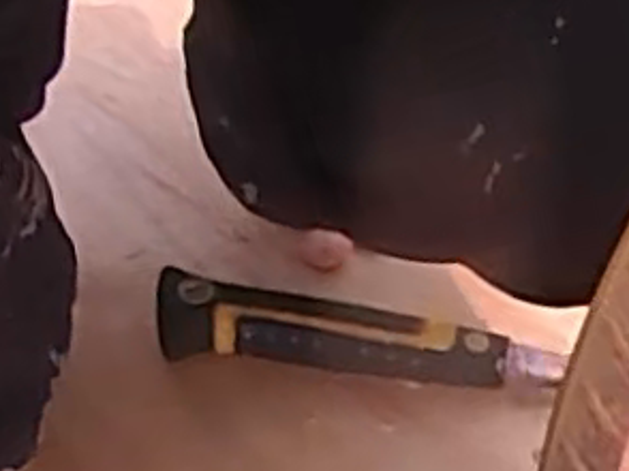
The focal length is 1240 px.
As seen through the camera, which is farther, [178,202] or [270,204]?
[178,202]

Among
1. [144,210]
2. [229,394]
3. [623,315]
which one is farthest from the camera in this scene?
[144,210]

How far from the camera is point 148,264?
60.9 cm

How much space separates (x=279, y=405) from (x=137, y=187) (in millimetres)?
150

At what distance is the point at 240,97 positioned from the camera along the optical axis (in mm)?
529

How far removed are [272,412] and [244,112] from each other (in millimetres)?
131

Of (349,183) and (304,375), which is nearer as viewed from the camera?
(349,183)

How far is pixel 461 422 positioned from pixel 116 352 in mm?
156

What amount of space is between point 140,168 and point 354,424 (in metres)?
0.190

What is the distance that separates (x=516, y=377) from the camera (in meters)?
0.542

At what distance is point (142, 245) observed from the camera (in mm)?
615

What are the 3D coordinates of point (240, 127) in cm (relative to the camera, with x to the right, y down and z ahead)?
(-3.2, -4.6, 53.1)

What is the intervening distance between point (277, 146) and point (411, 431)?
136 millimetres

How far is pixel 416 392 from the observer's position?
21.73 inches

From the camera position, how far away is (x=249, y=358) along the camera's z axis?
1.851 ft

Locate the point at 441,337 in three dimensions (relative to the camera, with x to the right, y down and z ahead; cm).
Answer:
(5.5, 4.4, 54.1)

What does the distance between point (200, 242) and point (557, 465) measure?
45.8 cm

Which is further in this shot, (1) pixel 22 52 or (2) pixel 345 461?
(2) pixel 345 461

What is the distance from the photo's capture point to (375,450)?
0.535 m

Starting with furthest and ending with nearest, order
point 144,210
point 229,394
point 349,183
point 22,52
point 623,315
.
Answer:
point 144,210 > point 229,394 > point 349,183 > point 22,52 > point 623,315

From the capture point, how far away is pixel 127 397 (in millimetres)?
547

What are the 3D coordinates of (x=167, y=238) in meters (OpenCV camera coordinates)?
(-0.072, 0.001, 0.620)

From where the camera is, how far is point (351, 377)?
55.9 cm
